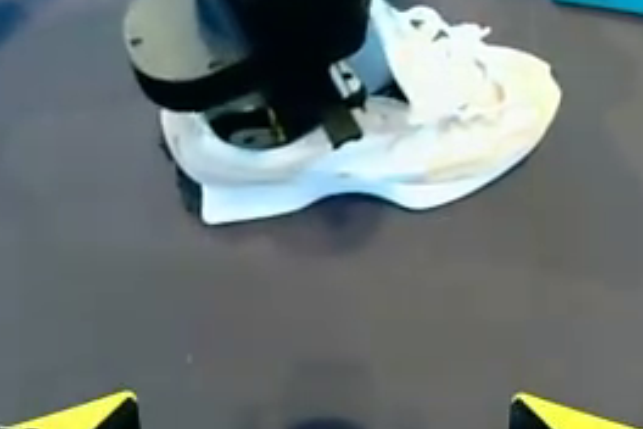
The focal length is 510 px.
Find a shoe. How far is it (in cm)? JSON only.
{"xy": [478, 106], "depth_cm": 32.2}
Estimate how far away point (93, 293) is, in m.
0.355
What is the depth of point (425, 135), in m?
0.319
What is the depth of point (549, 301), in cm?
35.0
